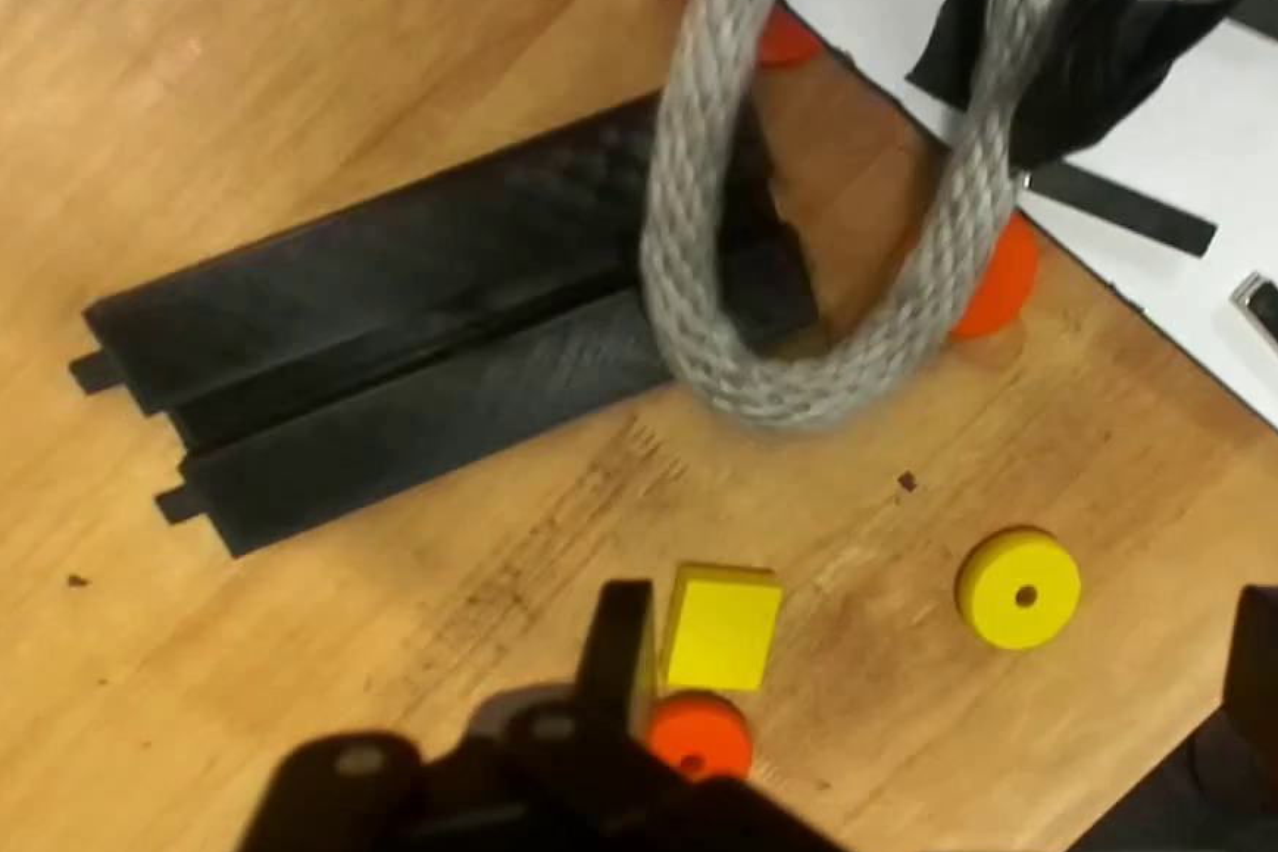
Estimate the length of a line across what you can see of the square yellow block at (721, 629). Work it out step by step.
Real span ≈ 3.5 cm
Opposite edges: (715, 689), (729, 568)
Span in pixels = √((729 − 715)² + (689 − 568)²) = 122 px
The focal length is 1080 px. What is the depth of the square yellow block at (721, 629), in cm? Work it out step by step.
Distance from the camera = focal length × real span ÷ span in pixels = 1080 × 3.5 ÷ 122 = 31.0 cm
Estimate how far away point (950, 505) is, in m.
0.310
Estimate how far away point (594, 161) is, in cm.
23.9
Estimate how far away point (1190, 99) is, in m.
0.269
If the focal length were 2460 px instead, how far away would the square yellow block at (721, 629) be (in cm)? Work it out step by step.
Distance from the camera = focal length × real span ÷ span in pixels = 2460 × 3.5 ÷ 122 = 70.6 cm
